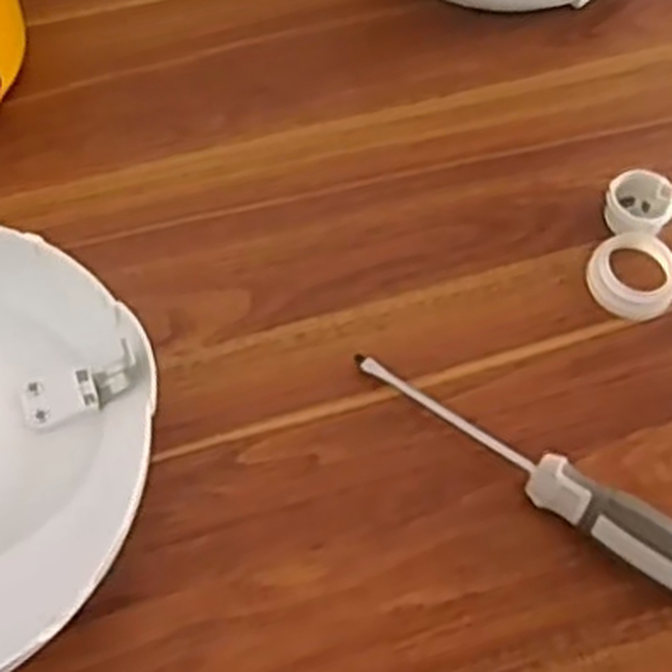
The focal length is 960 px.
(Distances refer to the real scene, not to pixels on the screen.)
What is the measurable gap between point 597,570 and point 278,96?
12.05 inches

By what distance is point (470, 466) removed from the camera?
459 millimetres

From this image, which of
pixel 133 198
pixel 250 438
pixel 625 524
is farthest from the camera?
pixel 133 198

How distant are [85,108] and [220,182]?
0.101m

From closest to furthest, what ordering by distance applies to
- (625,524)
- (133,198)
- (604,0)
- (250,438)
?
(625,524) < (250,438) < (133,198) < (604,0)

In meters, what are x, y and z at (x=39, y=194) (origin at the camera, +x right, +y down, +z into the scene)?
(-0.162, -0.079, 0.526)

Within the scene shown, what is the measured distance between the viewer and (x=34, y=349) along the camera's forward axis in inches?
17.79

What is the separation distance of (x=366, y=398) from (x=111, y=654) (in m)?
0.152

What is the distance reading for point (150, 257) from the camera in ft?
1.655

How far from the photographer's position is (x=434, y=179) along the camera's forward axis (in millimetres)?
529

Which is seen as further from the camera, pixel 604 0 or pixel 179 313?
pixel 604 0

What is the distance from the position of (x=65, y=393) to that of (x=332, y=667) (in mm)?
162

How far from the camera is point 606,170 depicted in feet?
1.730

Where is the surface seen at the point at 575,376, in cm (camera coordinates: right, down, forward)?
(11.8, 1.9, 47.6)

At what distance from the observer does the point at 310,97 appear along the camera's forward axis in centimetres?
55.1

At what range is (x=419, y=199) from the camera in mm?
525

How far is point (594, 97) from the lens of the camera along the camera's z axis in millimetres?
553

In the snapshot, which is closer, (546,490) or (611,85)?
(546,490)

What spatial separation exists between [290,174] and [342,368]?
0.400 ft

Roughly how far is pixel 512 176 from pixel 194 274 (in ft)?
0.602

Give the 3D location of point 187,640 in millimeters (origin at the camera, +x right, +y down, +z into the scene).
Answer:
(-61, 123, 428)

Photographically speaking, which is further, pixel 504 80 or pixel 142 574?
pixel 504 80

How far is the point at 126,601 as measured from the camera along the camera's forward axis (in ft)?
1.423
